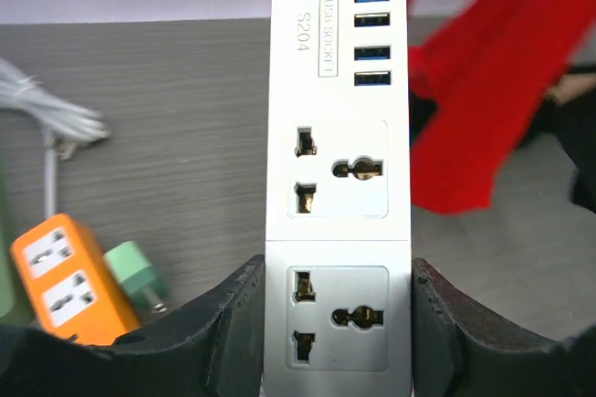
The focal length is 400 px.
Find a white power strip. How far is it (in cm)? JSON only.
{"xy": [338, 253], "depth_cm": 13.0}
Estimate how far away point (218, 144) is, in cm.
43.5
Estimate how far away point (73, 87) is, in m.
0.440
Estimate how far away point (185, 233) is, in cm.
38.1
